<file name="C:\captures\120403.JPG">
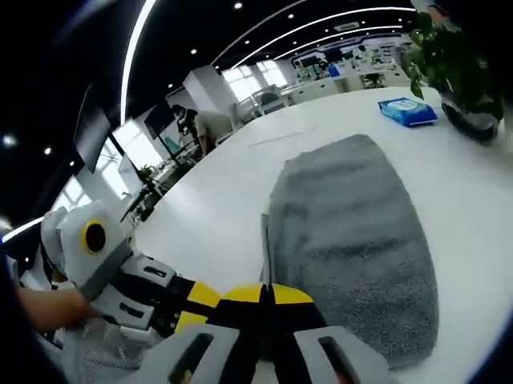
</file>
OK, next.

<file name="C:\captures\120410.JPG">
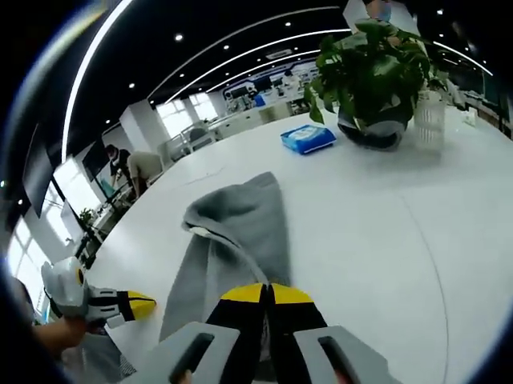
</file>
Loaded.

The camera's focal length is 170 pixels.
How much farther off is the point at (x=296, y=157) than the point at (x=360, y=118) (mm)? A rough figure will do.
roughly 151 mm
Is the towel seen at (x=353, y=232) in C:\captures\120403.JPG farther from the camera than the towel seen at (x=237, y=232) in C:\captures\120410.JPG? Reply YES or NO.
NO
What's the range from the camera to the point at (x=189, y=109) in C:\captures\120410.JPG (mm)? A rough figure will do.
roughly 5113 mm
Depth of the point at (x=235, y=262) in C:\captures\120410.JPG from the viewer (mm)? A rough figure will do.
roughly 192 mm
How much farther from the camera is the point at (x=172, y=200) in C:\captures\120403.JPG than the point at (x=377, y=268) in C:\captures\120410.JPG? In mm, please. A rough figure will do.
516 mm
